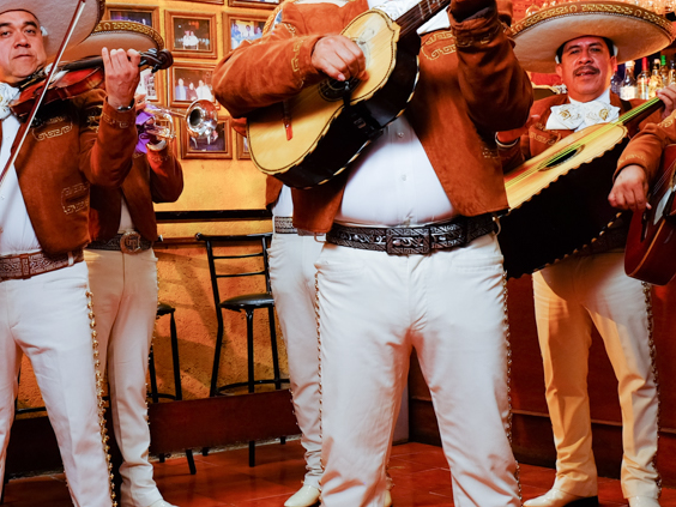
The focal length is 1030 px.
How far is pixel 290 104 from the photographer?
2.45 m

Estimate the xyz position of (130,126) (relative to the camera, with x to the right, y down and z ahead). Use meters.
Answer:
(-0.64, -0.39, 3.15)

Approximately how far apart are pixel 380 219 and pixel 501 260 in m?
0.31

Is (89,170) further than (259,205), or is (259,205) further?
(259,205)

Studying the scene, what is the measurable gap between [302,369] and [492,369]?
1924mm

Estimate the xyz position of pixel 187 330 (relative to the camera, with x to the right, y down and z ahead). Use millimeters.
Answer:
(-840, 428, 5721)

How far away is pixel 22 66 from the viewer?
3364 millimetres

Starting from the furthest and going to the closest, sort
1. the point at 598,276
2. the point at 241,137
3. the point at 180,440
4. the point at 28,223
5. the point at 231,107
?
the point at 241,137, the point at 180,440, the point at 598,276, the point at 28,223, the point at 231,107

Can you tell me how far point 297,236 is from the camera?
4.20 metres

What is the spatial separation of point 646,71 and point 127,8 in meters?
3.21

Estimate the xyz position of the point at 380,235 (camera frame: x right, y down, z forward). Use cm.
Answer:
(10, -4, 243)

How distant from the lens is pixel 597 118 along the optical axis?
3.95 meters

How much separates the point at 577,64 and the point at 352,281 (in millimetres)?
1974

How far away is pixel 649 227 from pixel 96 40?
99.3 inches

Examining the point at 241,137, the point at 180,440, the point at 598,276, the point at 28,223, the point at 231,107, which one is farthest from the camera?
the point at 241,137

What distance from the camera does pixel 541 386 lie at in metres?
4.80

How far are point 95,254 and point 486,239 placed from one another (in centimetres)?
213

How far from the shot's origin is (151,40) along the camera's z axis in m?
4.62

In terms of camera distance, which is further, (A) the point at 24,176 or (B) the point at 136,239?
(B) the point at 136,239

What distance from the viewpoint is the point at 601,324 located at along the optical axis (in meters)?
3.96

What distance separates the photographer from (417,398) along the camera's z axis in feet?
18.2

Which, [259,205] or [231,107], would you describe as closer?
[231,107]

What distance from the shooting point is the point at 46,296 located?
3191 millimetres
